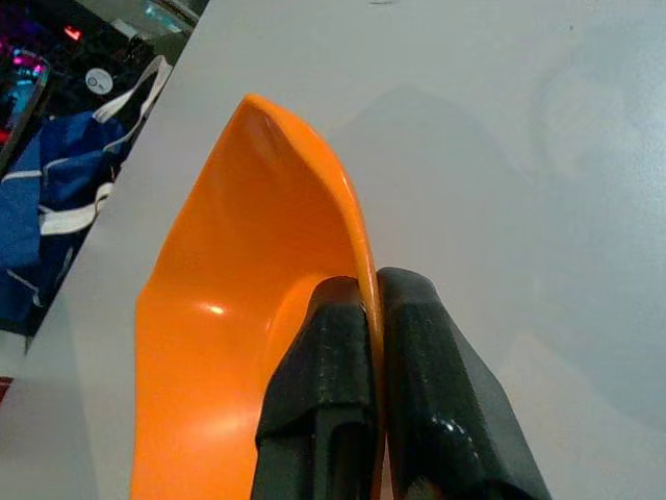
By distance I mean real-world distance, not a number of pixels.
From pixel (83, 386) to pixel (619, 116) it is 0.480 m.
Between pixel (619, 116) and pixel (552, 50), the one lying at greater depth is pixel (552, 50).
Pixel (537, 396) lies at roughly 0.142 m from the camera.
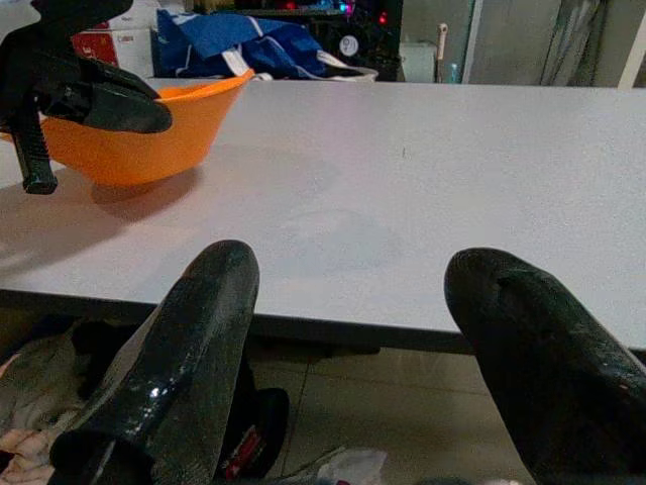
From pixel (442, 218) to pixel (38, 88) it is 0.257 m.
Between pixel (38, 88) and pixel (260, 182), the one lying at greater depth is pixel (260, 182).
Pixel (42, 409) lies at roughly 0.658 m from the camera.
